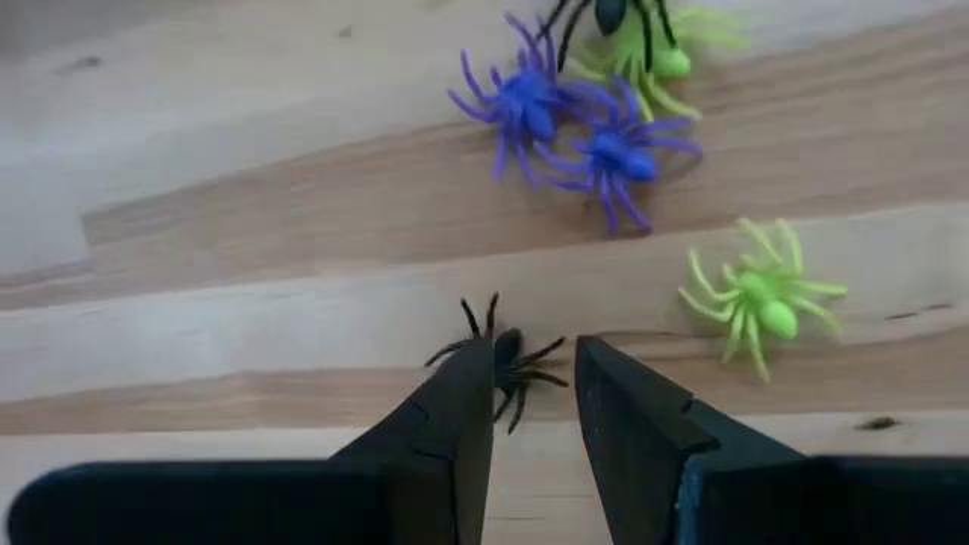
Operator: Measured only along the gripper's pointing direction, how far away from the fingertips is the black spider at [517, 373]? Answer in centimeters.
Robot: roughly 0.8 cm
